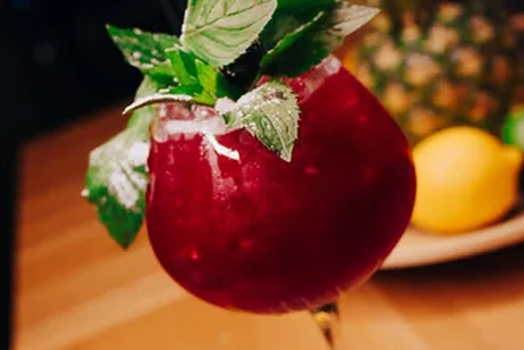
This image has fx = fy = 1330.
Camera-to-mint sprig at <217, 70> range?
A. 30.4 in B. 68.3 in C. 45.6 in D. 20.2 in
D
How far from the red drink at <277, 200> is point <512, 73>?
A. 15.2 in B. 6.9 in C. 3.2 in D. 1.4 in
A
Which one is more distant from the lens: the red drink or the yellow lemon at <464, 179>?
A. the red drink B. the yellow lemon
B
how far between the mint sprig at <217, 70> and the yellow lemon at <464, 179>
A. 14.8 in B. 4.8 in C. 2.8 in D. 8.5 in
D
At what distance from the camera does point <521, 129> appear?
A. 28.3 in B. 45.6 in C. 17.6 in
A
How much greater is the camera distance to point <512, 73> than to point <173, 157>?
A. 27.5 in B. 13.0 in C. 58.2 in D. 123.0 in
B
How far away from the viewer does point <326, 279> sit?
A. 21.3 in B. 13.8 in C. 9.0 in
A
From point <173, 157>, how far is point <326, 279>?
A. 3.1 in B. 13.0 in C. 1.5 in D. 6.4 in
A
